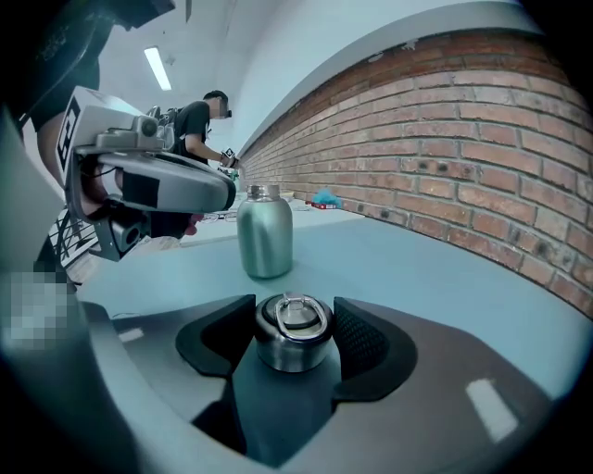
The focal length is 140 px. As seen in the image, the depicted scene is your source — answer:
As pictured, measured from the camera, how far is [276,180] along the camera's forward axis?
4.008 ft

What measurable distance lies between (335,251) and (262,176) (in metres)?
1.579

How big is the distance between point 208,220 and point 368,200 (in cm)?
56.6

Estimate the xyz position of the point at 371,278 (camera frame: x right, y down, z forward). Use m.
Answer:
(0.111, 0.065, 0.185)

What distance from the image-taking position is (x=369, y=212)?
0.499 m

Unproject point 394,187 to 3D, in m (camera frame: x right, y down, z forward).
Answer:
(0.327, -0.157, 0.394)

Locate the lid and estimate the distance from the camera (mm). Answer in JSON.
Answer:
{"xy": [293, 336], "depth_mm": 65}

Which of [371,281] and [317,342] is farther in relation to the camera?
[371,281]

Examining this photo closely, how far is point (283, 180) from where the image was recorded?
3.643ft

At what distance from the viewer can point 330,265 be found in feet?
0.725

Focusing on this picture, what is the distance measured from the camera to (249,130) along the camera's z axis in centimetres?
135.5

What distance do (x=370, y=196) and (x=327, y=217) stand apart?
7.44 inches

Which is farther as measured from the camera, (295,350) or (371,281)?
(371,281)

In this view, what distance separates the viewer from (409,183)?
34.8cm

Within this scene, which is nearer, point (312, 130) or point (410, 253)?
point (410, 253)

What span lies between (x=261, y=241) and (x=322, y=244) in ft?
0.517

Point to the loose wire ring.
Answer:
(295, 313)

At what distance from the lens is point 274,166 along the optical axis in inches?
48.29

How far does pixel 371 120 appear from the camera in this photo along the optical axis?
1.302 feet
